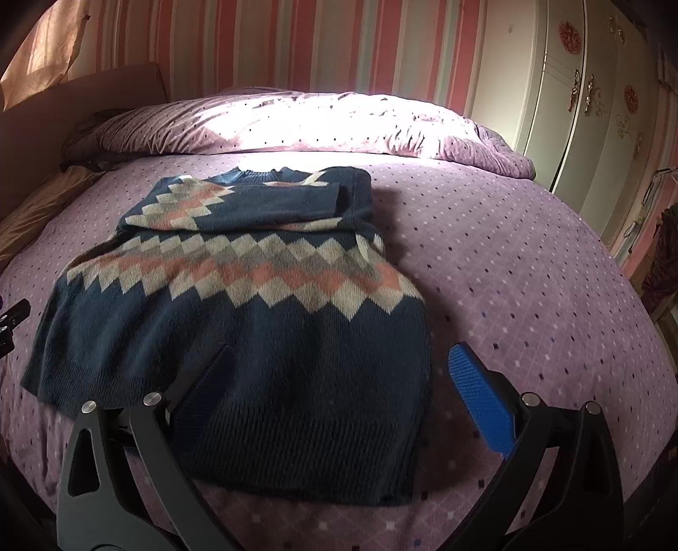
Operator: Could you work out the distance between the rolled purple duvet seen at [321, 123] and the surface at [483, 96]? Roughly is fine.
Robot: 129 centimeters
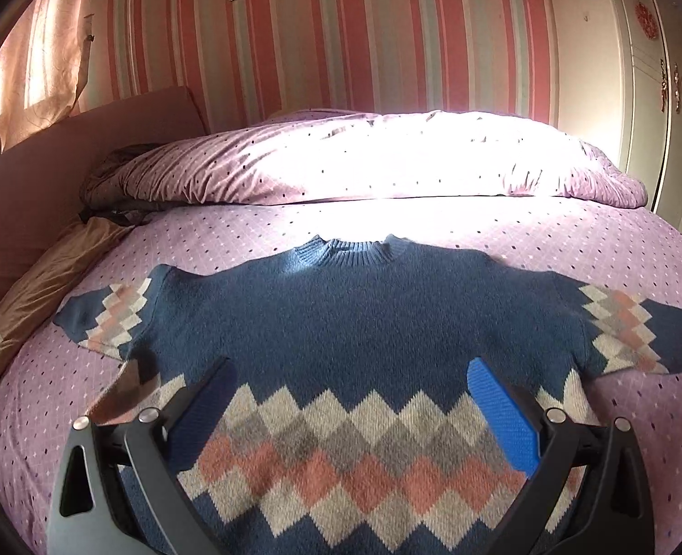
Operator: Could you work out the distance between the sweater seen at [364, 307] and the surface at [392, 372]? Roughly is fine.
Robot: 9 centimeters
